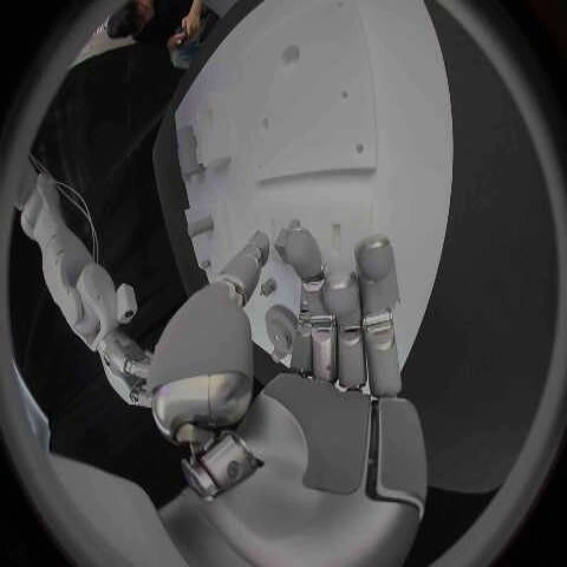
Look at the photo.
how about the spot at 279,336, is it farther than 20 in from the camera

no

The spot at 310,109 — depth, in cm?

It's 8.6 cm away.

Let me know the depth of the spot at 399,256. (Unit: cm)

I'd say 9.9 cm.

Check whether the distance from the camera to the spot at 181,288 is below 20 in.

no

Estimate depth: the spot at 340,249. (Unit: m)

0.112 m, roughly.

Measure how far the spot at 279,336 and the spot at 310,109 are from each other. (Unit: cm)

About 18.0 cm.

